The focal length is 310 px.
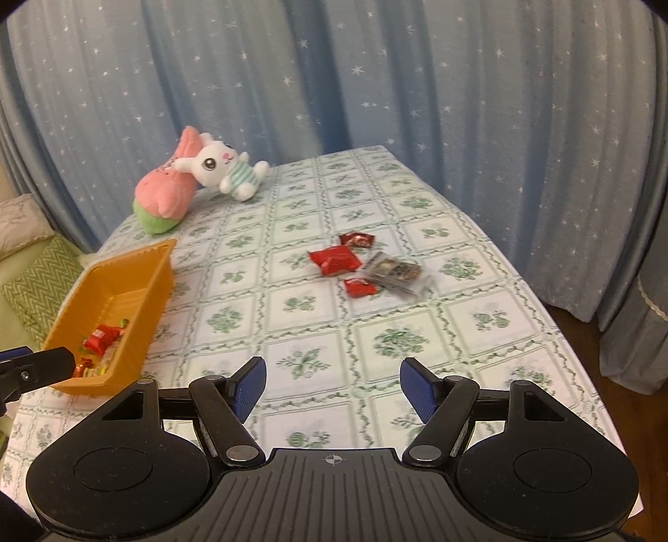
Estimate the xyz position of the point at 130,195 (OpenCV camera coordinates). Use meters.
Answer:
(-0.790, -0.364, 0.994)

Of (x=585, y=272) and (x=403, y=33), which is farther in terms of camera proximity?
(x=585, y=272)

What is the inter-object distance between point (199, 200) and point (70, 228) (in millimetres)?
995

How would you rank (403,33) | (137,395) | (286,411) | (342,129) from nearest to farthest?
(137,395) < (286,411) < (403,33) < (342,129)

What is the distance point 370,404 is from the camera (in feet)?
0.86

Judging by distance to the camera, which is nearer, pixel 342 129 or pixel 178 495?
pixel 178 495

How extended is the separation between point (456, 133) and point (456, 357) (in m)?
0.72

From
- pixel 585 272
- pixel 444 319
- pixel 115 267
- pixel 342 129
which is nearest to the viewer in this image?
pixel 444 319

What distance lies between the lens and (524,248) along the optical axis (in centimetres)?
96.2

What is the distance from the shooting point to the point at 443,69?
24.82 inches

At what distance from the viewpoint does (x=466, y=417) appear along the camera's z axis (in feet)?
0.23

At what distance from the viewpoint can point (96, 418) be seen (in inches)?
2.24

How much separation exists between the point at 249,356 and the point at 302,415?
0.10m

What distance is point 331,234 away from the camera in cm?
46.8

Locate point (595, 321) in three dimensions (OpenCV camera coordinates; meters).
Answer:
(1.171, 0.148, 1.024)

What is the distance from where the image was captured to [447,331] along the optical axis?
0.990 feet

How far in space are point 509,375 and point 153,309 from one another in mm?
429

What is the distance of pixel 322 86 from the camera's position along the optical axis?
2.337 feet

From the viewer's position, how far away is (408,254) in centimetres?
40.4

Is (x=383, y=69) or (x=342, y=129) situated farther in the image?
(x=342, y=129)

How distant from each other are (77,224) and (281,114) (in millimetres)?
1175

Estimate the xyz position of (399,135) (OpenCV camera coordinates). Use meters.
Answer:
(0.185, -0.424, 0.779)

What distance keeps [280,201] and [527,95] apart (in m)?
0.69
